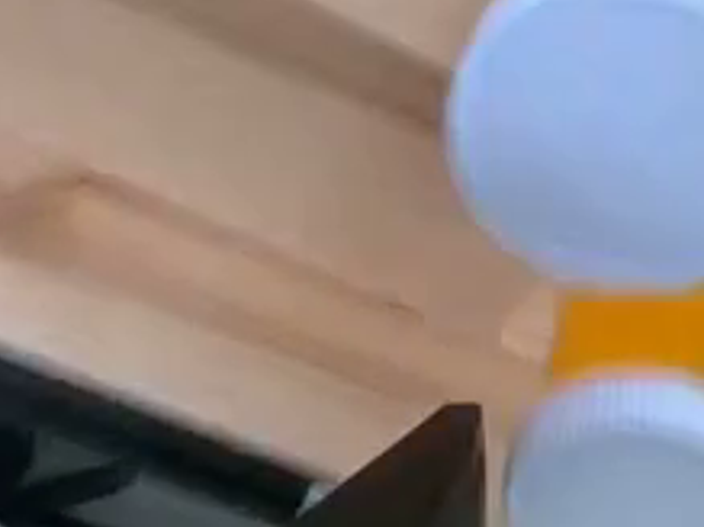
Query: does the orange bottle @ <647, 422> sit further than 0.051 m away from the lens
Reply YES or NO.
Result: YES
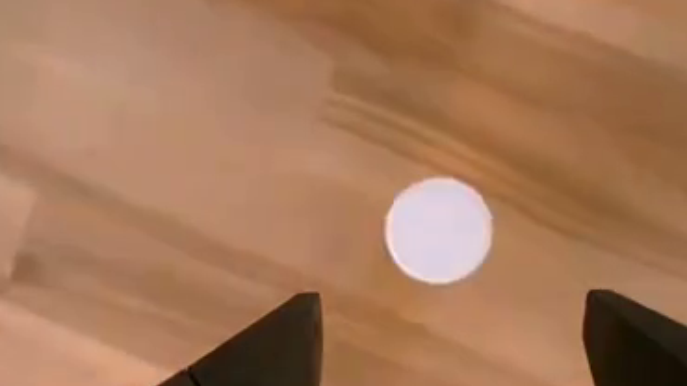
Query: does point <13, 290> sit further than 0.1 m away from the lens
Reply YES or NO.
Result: YES
